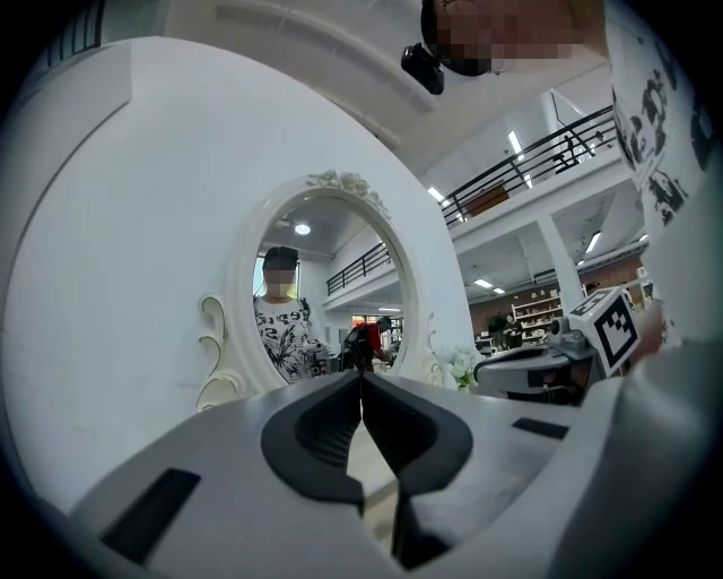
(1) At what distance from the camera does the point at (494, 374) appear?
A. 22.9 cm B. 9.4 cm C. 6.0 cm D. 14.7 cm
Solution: D. 14.7 cm
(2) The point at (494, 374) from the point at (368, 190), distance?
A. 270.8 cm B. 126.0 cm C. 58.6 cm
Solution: C. 58.6 cm
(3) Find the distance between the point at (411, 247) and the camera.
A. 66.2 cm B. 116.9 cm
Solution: A. 66.2 cm
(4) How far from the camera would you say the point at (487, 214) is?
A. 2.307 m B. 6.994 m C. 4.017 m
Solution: A. 2.307 m
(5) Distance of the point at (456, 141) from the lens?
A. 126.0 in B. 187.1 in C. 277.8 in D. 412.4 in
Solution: A. 126.0 in
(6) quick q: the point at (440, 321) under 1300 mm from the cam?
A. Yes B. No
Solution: A. Yes
